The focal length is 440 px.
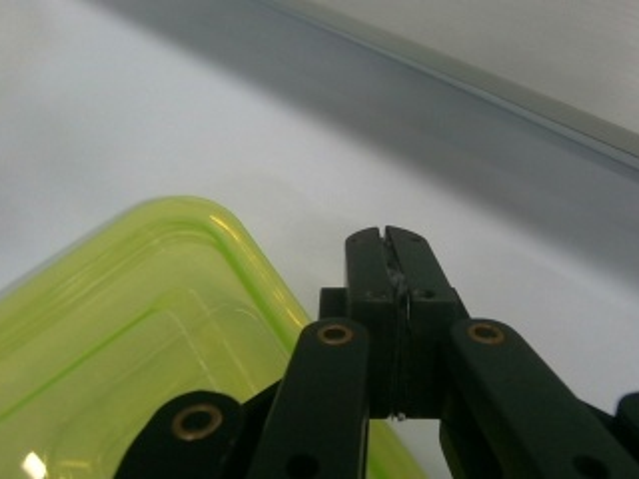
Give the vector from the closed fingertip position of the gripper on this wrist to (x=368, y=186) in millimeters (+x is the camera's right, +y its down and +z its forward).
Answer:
(4, -27, 56)

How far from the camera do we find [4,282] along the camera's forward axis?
181 mm

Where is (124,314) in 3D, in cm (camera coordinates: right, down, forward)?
(-7.2, 2.8, 16.4)

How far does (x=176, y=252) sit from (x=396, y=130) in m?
0.10

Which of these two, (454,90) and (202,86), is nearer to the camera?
(454,90)

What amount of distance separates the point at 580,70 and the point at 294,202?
0.382ft

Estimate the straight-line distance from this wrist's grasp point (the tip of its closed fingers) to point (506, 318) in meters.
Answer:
0.06

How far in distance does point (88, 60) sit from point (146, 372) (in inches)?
6.65

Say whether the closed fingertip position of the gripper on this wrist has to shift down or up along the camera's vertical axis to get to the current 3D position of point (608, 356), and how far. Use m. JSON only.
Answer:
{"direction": "down", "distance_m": 0.030}

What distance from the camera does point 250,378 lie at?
0.444 ft

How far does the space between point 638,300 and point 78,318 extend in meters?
0.20

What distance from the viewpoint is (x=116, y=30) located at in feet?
0.77

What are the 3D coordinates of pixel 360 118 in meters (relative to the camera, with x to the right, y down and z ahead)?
(0.017, -0.051, 0.181)

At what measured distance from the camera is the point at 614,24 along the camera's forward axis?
159 millimetres

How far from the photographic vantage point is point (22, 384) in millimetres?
156

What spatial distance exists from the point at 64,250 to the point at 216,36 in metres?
0.12

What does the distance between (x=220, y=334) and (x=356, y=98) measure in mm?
111

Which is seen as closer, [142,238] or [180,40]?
[142,238]

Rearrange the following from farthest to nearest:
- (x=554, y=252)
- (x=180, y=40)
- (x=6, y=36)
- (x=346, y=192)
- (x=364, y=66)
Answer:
(x=6, y=36)
(x=180, y=40)
(x=364, y=66)
(x=346, y=192)
(x=554, y=252)

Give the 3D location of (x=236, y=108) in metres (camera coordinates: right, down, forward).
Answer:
(-0.037, -0.058, 0.196)

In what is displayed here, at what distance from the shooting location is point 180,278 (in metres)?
0.17

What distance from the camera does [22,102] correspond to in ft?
0.73

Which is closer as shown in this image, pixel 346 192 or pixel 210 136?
pixel 346 192

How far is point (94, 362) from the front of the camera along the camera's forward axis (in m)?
0.15

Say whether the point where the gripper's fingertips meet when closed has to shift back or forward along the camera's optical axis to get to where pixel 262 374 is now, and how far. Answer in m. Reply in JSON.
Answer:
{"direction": "forward", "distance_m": 0.023}

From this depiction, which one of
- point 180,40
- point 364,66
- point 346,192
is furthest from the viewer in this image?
point 180,40

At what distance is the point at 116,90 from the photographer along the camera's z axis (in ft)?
0.70
